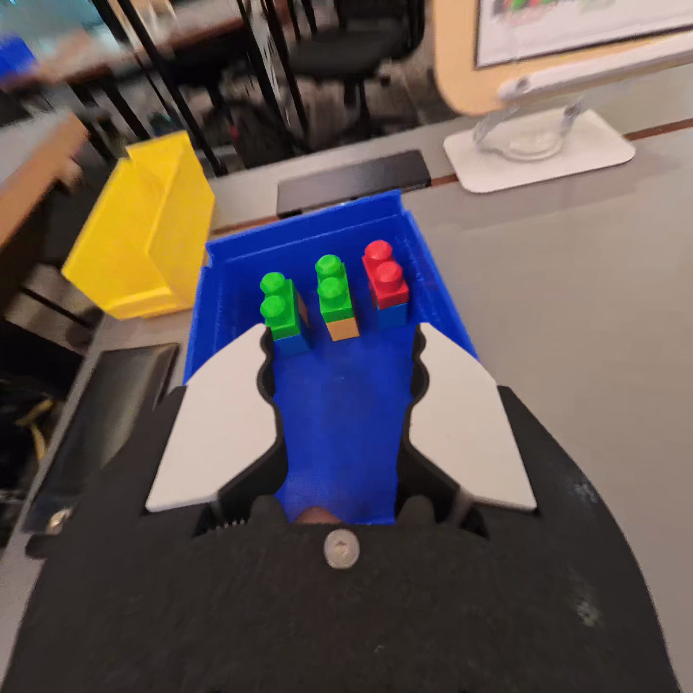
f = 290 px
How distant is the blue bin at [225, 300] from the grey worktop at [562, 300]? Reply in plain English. A string stretched from the grey worktop at [562, 300] to the blue bin at [225, 300] would measure 14.2 in.
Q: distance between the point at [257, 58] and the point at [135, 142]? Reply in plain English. Straight-line distance, the point at [257, 58] to the point at [135, 142]: 52.6 in.
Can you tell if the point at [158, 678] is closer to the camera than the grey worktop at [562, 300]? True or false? true
